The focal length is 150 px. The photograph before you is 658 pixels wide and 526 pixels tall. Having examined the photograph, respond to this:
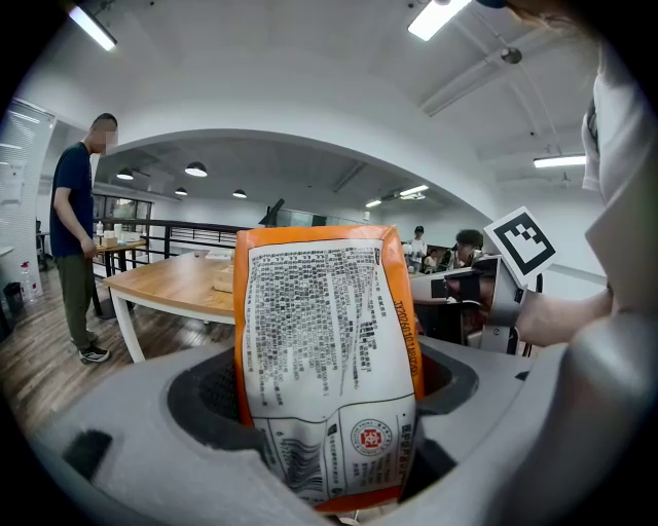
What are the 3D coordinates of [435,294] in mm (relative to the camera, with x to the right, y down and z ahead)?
(101, 30, 129)

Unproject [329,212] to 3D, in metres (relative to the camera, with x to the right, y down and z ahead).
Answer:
(0.018, -2.394, 7.137)

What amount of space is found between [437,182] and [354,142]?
142.5 centimetres

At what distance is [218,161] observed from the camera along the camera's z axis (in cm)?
414.3

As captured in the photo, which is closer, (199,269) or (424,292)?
(424,292)

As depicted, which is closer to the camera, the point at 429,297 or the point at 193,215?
the point at 429,297

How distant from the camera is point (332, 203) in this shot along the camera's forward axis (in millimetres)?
7036

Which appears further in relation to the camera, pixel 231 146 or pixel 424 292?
pixel 231 146

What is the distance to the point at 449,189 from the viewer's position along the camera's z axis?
79.56 inches

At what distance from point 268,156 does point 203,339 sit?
548.1 centimetres

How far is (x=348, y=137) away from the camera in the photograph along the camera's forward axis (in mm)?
1579

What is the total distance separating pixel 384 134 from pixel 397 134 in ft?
0.796

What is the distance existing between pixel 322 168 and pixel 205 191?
4.755 m

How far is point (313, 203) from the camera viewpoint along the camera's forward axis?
270.13 inches

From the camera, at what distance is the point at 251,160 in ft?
14.970

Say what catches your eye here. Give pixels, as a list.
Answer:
- orange packet [324,308]

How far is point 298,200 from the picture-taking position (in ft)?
21.834

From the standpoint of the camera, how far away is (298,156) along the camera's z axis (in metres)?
4.426
